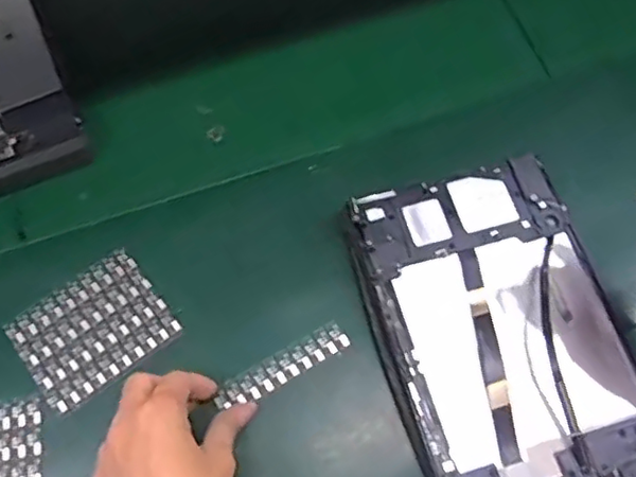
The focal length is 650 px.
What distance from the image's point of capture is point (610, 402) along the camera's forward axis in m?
0.489

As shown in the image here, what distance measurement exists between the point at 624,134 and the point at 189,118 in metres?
0.361

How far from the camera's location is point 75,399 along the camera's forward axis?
17.54 inches

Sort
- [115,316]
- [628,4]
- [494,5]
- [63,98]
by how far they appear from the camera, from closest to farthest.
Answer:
[115,316], [63,98], [494,5], [628,4]

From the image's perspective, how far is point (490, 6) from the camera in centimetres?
58.5

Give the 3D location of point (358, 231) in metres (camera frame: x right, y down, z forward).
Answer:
(0.030, -0.005, 0.470)

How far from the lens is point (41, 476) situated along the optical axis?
1.400 feet

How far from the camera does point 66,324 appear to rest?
46.7cm

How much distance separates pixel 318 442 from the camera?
0.437 meters

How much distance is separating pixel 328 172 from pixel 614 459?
0.280 meters

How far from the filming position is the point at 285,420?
0.441 metres

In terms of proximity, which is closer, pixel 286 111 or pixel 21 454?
pixel 21 454

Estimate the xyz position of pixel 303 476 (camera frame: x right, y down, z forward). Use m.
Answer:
(-0.009, 0.157, 0.427)

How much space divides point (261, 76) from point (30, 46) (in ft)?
0.638

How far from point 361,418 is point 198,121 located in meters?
0.273

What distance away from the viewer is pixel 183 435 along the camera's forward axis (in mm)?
374

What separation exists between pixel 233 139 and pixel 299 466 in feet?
0.852

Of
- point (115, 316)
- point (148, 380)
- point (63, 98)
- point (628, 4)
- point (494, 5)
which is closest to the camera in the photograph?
point (148, 380)

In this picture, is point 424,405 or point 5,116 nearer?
point 424,405

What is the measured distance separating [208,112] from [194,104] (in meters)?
0.016

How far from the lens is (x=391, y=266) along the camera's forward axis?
17.98 inches

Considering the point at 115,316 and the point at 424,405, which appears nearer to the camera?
the point at 424,405

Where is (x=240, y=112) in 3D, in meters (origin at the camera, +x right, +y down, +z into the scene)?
(-0.065, -0.104, 0.540)
